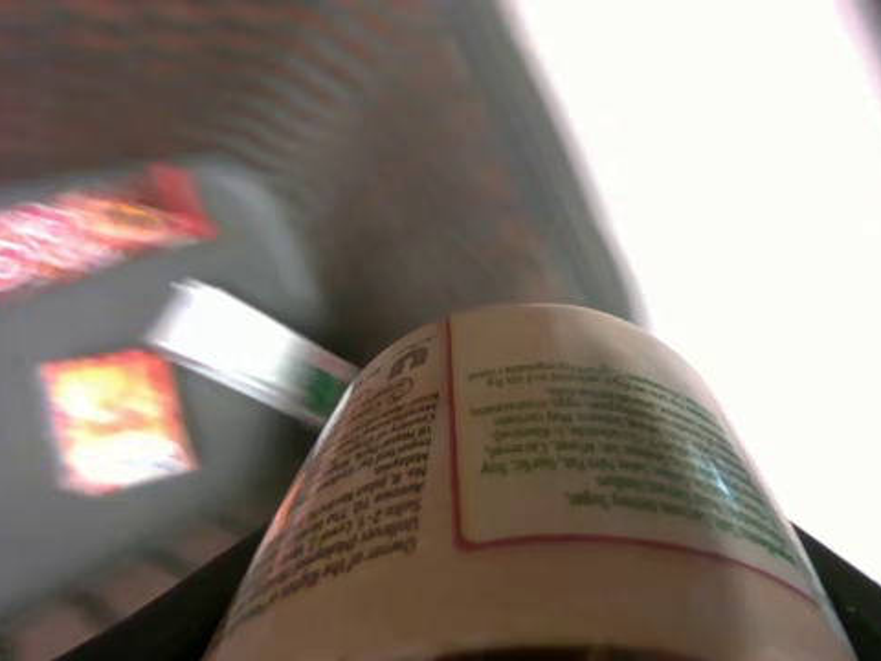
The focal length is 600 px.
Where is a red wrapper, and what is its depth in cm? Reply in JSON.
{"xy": [35, 245], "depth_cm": 34.8}
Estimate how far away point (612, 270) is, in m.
0.343
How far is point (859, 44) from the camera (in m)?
0.440
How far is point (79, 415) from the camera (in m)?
0.351
